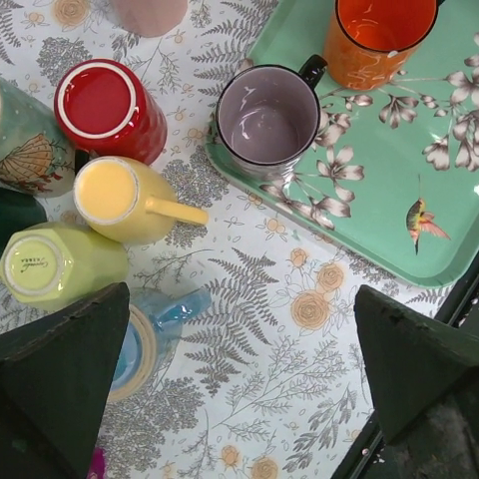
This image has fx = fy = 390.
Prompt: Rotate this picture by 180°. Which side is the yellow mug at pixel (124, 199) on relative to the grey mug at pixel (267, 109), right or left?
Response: right

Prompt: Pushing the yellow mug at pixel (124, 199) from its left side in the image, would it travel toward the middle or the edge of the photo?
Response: the middle

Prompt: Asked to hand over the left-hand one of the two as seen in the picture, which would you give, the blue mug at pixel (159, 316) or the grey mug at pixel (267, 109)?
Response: the blue mug

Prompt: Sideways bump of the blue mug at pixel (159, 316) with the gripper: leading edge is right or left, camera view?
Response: left

